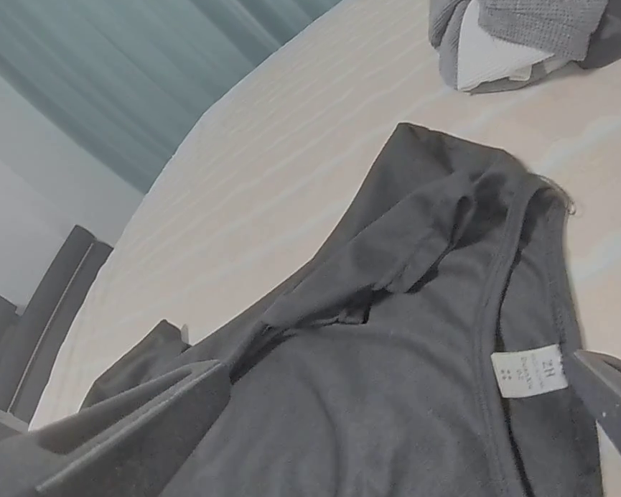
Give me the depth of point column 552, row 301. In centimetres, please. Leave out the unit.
15.4

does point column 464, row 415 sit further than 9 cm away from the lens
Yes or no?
Yes

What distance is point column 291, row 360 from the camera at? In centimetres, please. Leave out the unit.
26.7

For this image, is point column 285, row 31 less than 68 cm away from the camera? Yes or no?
No

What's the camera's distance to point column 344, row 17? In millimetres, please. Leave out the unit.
816

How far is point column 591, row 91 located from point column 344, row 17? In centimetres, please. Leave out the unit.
79.6

